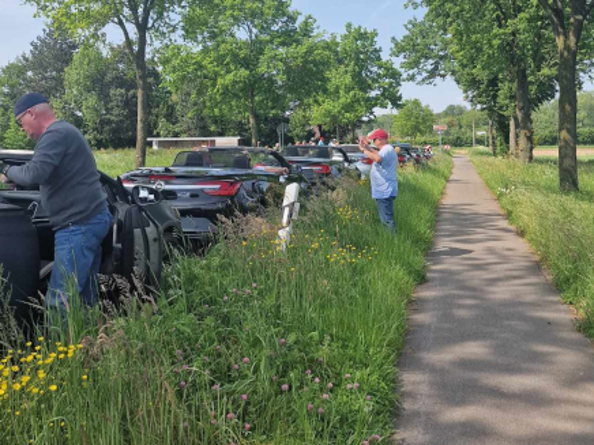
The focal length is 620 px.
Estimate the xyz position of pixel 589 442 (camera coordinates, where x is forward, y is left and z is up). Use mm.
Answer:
(3327, -1577, -1191)

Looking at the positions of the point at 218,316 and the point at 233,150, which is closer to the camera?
the point at 218,316

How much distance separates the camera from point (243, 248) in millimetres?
5583

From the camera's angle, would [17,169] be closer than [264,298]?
Yes

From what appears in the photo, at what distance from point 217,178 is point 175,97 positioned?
74113 mm

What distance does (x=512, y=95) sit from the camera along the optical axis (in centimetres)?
3439

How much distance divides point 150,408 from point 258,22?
38038 millimetres

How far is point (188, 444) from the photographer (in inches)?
112

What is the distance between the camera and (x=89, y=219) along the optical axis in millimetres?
4200

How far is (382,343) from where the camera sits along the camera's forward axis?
4.50 meters

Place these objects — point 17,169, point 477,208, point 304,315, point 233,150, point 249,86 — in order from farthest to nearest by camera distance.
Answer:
point 249,86 > point 477,208 > point 233,150 > point 304,315 > point 17,169

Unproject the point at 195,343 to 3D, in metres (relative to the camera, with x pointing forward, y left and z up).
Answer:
(3.97, 0.65, -0.78)

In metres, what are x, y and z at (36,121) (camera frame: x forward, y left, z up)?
(4.03, 1.69, 0.65)

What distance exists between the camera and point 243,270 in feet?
17.4

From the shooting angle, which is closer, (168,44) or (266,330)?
(266,330)

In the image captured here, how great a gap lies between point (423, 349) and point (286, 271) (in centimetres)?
127

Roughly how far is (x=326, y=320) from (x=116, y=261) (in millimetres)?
1725

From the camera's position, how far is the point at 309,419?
327 cm

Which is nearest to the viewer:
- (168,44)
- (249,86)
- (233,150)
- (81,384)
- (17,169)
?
(81,384)

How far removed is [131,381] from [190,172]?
5.90m

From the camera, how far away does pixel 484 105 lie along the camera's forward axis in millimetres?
40042

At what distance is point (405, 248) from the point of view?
800cm

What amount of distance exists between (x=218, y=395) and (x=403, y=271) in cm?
405
